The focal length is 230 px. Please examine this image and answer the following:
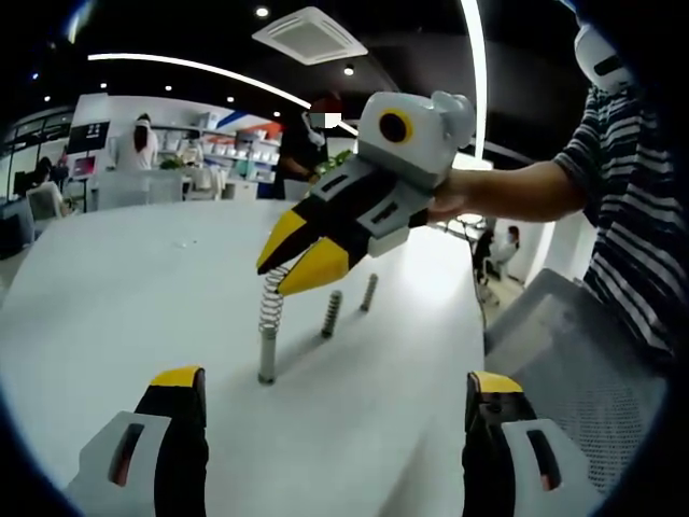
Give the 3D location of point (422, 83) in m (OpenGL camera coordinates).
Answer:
(1.319, 2.949, -2.591)

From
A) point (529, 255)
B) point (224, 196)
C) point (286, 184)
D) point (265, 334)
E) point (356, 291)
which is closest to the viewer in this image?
point (265, 334)

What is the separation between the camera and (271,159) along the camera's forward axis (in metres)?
4.394

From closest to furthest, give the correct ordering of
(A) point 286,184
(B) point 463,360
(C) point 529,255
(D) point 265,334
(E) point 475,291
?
(D) point 265,334 < (B) point 463,360 < (E) point 475,291 < (A) point 286,184 < (C) point 529,255

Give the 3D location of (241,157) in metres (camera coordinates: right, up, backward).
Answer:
(-1.892, 2.097, -3.717)

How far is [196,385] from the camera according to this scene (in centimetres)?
7.5

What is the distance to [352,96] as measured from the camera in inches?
145.11

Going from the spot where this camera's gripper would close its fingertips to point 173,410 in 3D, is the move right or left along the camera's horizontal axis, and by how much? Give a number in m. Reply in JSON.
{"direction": "left", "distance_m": 0.064}

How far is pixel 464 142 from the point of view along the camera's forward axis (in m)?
0.134

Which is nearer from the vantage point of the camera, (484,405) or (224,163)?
(484,405)

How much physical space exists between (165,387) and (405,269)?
583 mm

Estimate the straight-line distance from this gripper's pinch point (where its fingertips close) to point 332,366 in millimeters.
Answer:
114

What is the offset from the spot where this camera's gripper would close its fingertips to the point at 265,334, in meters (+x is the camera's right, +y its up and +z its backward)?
(-0.060, 0.008, -0.044)

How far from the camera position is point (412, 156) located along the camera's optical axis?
0.144m

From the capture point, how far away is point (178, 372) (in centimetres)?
7.7

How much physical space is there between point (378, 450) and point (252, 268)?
1.149 feet

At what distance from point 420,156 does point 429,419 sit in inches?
8.87

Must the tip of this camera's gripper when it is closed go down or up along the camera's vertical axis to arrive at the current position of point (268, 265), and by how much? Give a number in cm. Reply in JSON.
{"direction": "up", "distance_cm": 6.0}

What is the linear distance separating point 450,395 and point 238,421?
0.694 ft

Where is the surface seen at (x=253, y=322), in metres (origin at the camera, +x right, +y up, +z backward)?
(-0.104, -0.067, -0.254)

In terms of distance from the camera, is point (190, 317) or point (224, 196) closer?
point (190, 317)

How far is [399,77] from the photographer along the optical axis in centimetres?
259.7

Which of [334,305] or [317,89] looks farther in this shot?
[317,89]

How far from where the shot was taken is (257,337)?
0.233 m

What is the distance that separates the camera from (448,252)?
3.289 ft

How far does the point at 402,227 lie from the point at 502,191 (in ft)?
0.547

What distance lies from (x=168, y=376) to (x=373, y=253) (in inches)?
5.58
